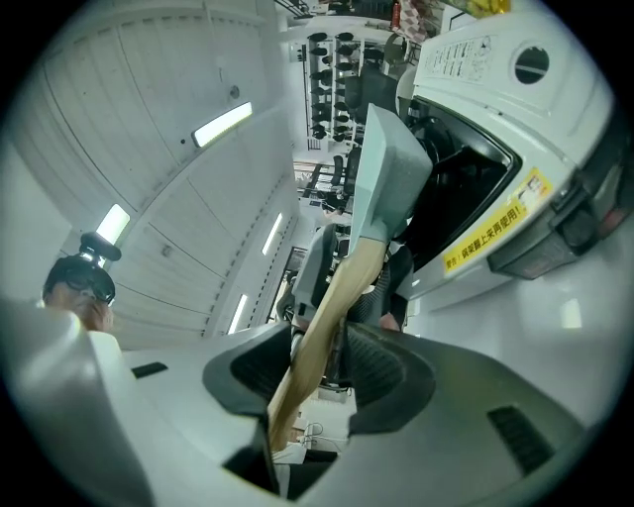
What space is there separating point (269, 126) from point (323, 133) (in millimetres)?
1284

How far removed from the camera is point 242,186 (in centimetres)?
249.8

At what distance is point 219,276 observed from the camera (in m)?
2.398

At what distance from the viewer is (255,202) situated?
3.063 metres

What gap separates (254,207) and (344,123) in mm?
2427

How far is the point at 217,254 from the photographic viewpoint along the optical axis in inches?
89.14

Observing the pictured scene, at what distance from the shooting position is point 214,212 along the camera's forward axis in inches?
78.95

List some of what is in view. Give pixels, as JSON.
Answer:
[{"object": "handle", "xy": [323, 327]}]

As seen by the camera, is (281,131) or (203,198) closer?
(203,198)

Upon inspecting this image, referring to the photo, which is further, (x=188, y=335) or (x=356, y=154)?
(x=188, y=335)

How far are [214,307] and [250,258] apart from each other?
1.271 m

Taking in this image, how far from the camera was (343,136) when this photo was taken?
2292 millimetres

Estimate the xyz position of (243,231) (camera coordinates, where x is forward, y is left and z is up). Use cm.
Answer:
(287.5, 151.0, 42.0)

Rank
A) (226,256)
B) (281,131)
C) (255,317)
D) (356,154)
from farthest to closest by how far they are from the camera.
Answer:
1. (255,317)
2. (281,131)
3. (226,256)
4. (356,154)

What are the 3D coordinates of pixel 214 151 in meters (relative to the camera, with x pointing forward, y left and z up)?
(1.554, 1.375, 1.355)

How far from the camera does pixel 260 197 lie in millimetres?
3190

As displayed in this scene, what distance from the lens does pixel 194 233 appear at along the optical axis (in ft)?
5.648

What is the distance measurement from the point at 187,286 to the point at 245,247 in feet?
4.678
